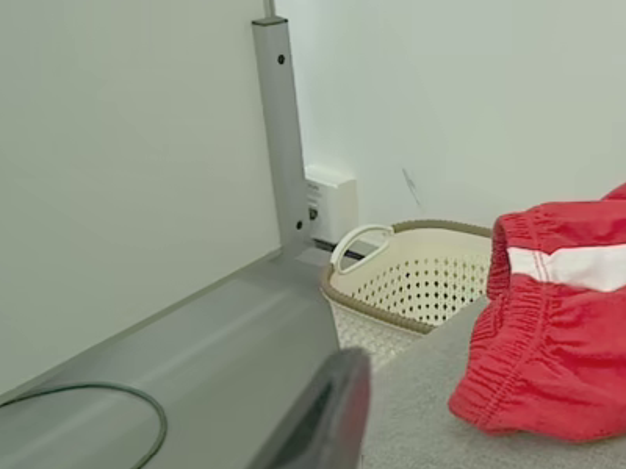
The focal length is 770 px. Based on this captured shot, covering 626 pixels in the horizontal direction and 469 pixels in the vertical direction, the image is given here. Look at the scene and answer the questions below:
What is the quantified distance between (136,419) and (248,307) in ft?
0.729

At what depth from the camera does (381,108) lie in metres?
0.963

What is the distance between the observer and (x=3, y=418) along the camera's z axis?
88.1 cm

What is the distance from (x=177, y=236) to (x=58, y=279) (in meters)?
0.143

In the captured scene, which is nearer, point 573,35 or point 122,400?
point 573,35

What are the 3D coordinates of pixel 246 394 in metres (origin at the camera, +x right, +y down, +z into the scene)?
(-0.074, 0.185, 0.912)

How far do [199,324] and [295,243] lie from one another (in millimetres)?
161

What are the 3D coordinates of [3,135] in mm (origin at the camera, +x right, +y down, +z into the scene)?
(-265, -86, 764)

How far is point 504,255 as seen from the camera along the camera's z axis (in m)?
0.345

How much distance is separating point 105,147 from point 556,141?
1.507ft

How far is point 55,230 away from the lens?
817mm

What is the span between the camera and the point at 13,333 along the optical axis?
0.800 m

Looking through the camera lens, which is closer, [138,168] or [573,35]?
[573,35]

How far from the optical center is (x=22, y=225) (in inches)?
31.12

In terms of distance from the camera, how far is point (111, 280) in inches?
34.41

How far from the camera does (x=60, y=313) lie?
2.734 feet

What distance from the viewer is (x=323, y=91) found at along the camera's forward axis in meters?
1.025

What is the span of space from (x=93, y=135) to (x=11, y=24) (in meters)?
0.124

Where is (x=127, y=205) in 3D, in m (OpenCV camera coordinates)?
(-0.187, -0.028, 0.873)

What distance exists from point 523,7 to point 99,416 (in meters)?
0.643
